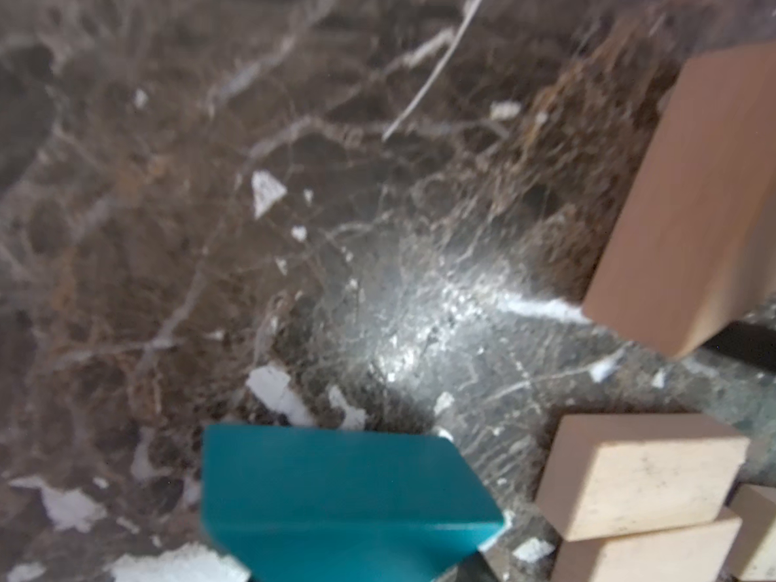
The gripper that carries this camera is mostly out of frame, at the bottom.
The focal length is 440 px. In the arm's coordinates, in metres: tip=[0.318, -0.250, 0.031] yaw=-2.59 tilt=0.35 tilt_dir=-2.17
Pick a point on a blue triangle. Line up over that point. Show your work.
Blue triangle: at (343, 516)
Going straight down, the gripper lands at: (374, 574)
Error right in the picture ≈ -0.010 m
Error up in the picture ≈ 0.027 m
Picture right, in the arm's axes = (cos(yaw), sin(yaw)) = (cos(-2.59), sin(-2.59)) = (-0.852, -0.524)
Picture up, in the arm's axes = (-sin(yaw), cos(yaw)) = (0.524, -0.852)
Move = error right × picture right + error up × picture up = -0.010 × (-0.852, -0.524) + 0.027 × (0.524, -0.852) = (0.023, -0.018) m
New position = tip + move = (0.318, -0.250) + (0.023, -0.018) = (0.341, -0.268) m
Length of the move = √(0.023² + (-0.018)²) = 0.029 m
Lined up already (within 0.02 m)? 0.029 ≥ 0.02, so no
